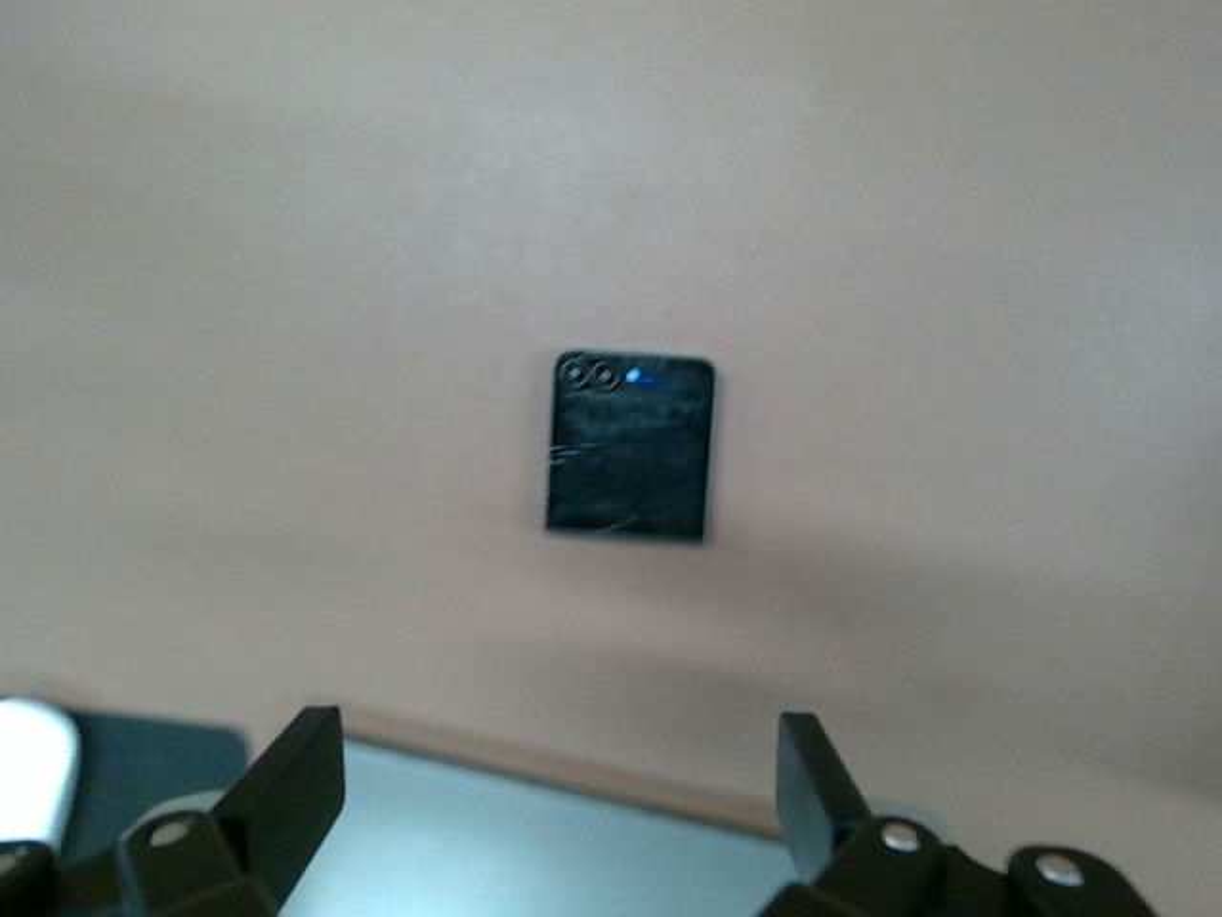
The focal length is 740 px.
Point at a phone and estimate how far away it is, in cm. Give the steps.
Position in the image: (631, 411)
Edges: (624, 535), (636, 354)
Span in the image = √((636 − 624)² + (535 − 354)²) = 181 px
Real span ≈ 8.2 cm
Depth = focal length × real span / span in the image = 740 × 8.2 / 181 = 33.5 cm
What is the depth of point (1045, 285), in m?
0.315
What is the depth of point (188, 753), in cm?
37.1
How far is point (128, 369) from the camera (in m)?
0.345
